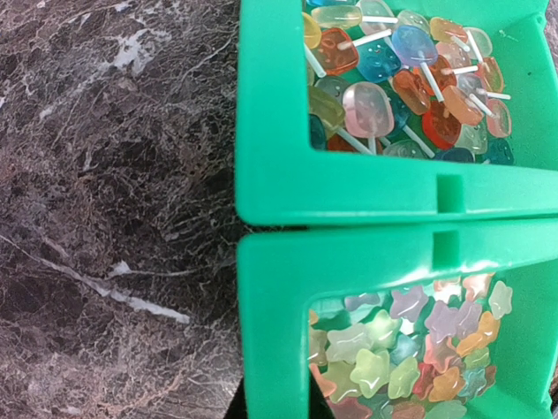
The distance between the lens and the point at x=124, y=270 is 5.2 inches.
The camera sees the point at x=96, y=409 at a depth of 4.9 inches.
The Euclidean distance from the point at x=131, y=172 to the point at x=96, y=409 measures 5.4 inches.
